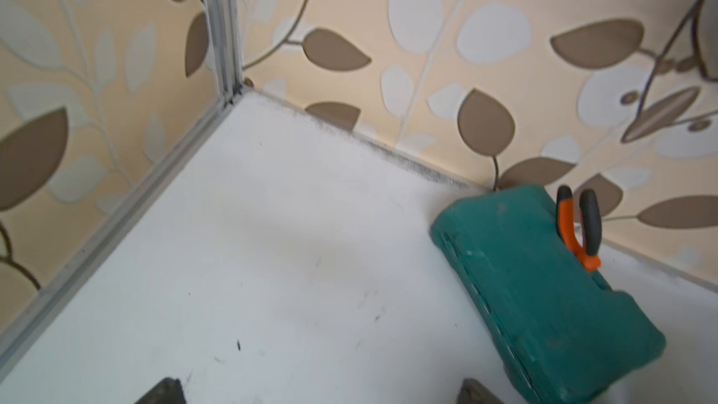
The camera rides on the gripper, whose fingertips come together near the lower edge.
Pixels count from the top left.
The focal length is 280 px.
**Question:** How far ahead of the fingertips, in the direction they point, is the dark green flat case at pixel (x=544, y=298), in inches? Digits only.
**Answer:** 8

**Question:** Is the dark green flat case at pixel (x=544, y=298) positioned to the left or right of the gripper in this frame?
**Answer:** right

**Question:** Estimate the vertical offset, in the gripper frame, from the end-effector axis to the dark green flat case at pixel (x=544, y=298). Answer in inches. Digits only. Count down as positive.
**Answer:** 5

